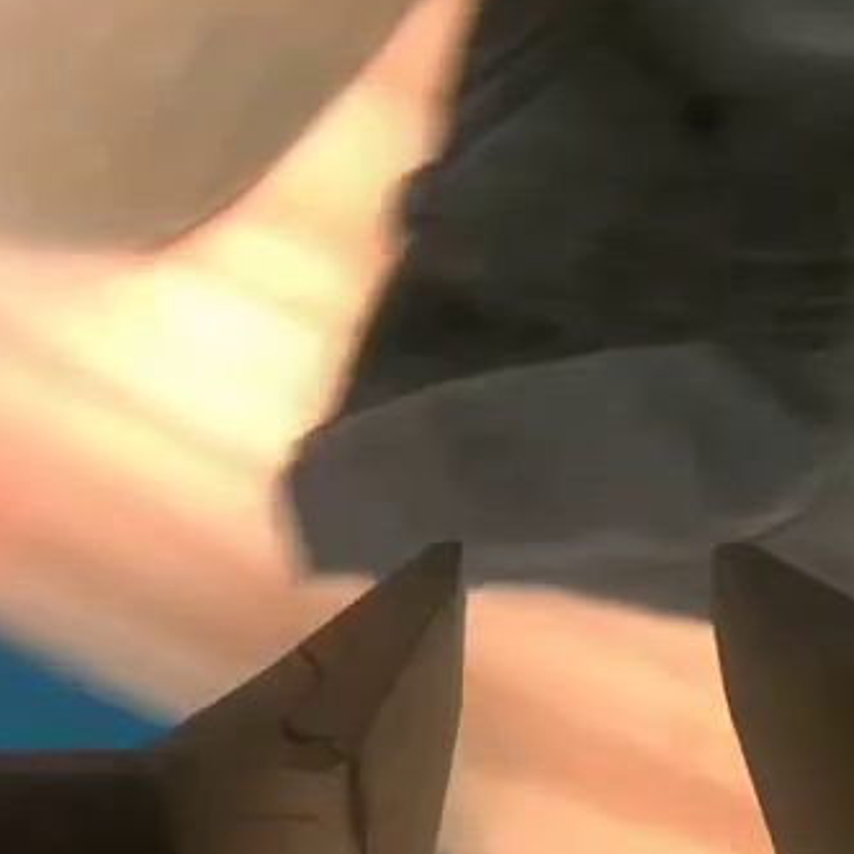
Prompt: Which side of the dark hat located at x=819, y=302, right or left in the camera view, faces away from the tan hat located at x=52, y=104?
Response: Right

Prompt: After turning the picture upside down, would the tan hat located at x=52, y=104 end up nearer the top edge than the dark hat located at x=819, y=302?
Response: No

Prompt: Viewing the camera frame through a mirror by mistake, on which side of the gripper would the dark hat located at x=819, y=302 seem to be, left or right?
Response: Left

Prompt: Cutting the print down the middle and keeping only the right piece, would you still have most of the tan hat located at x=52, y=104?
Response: No

